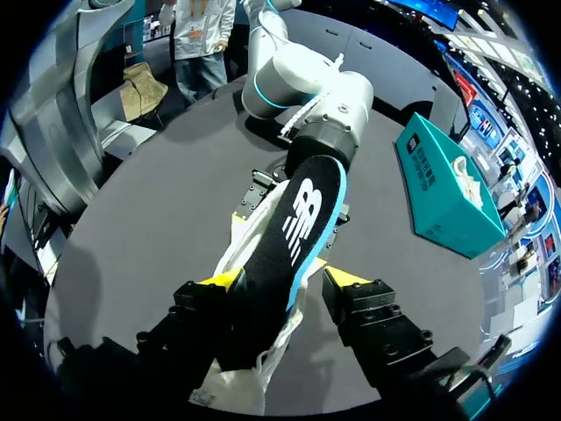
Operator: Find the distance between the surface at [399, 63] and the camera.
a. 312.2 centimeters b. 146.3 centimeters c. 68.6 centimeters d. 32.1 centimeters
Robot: b.
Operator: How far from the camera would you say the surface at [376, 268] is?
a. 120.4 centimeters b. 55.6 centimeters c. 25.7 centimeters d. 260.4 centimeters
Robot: c.
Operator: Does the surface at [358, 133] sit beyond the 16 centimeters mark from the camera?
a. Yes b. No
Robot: a.
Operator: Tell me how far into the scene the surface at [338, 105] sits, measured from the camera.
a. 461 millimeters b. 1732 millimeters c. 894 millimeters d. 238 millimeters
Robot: d.
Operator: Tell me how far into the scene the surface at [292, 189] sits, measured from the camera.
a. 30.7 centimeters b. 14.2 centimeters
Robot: b.
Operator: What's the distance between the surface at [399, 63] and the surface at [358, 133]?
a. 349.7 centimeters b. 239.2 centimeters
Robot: b.
